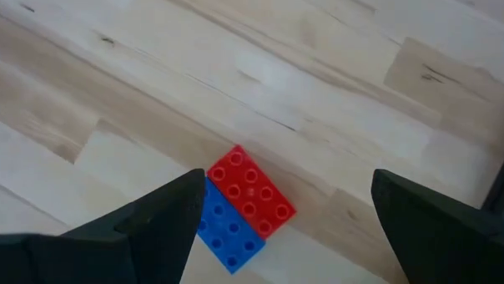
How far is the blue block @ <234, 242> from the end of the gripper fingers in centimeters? 10.0
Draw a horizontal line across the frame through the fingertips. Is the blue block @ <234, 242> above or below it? below
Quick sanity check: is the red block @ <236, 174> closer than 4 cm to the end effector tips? no
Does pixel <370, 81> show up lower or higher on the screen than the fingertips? higher
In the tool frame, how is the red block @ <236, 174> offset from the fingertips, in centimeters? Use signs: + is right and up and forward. -3.1, -3.7, 7.3
